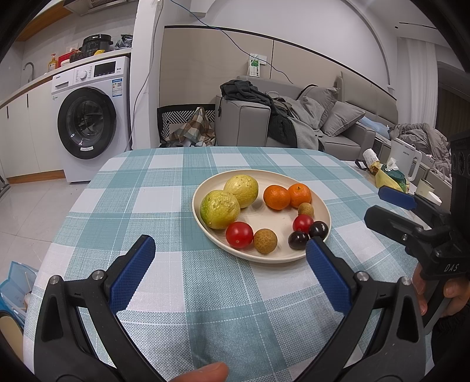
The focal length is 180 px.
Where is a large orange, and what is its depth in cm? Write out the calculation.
Pixel: (276, 197)
Edge pixels: (271, 208), (282, 187)
Span in pixels = √((282 - 271)² + (208 - 187)²) = 24 px
Physical span ≈ 3.5 cm
Depth = focal length × physical span / span in pixels = 180 × 3.5 / 24 = 26.2 cm
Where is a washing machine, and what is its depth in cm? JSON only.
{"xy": [90, 94], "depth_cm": 72.5}
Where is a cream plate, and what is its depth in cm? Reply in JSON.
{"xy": [258, 215], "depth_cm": 25.3}
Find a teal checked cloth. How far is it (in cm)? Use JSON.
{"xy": [203, 305], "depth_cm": 13.9}
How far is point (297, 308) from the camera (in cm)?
13.6
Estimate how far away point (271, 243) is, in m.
0.184
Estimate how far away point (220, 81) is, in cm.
139.8
